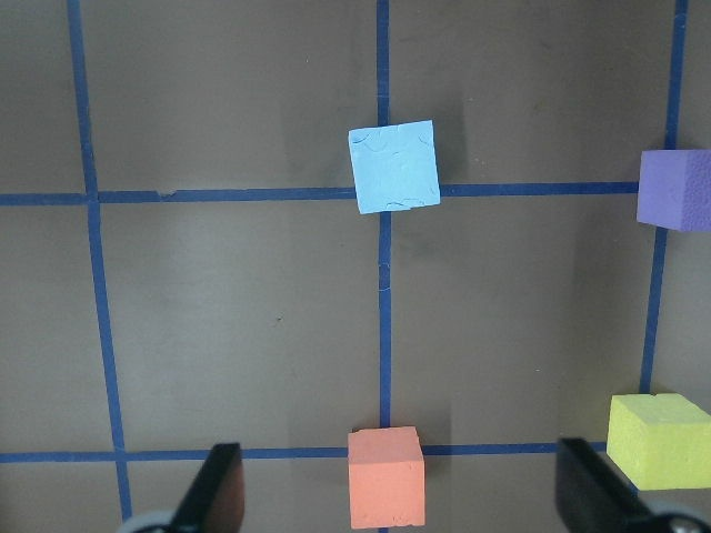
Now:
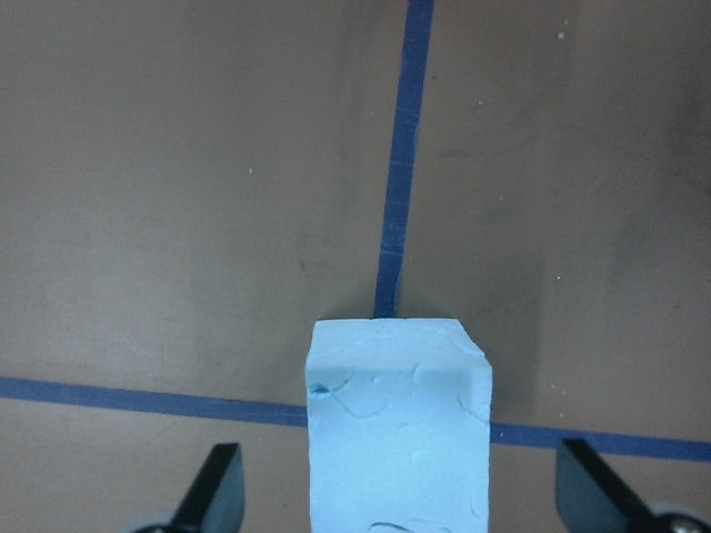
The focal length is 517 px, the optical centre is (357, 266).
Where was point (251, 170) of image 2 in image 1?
[307, 60]
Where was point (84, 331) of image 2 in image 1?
[229, 158]
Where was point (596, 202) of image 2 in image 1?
[484, 56]
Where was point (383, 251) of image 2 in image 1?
[379, 95]
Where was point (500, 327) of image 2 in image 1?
[444, 130]
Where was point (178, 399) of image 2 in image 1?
[280, 190]
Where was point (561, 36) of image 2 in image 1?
out of view
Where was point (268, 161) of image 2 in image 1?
[315, 55]
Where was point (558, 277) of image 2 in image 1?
[470, 99]
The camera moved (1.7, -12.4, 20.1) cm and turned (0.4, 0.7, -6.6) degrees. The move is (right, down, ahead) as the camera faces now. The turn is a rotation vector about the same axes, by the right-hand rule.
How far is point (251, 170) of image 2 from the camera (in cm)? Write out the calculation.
Same point in image 1: (307, 60)
Lens distortion: small
Corrected for the turn = (307, 60) rotated by (-0.4, -0.7, 6.6) degrees = (325, 59)
Disparity in y = 59 - 170 = -111 px
Pixels from centre = 59 - 266 = -207 px
Depth = (focal length · move down - pixels from centre · move ahead) / disparity = (517 · (-12.4) - (-207) · 20.1) / (-111) = (-6410.8 - (-4160.7)) / (-111) = -2250.1 / (-111) = 20.3 cm
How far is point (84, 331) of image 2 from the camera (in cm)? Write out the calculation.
Same point in image 1: (229, 158)
Lens distortion: small
Corrected for the turn = (229, 158) rotated by (-0.4, -0.7, 6.6) degrees = (236, 147)
Disparity in y = 147 - 331 = -184 px
Pixels from centre = 147 - 266 = -119 px
Depth = (focal length · move down - pixels from centre · move ahead) / disparity = (517 · (-12.4) - (-119) · 20.1) / (-184) = (-6410.8 - (-2391.9)) / (-184) = -4018.9 / (-184) = 21.8 cm
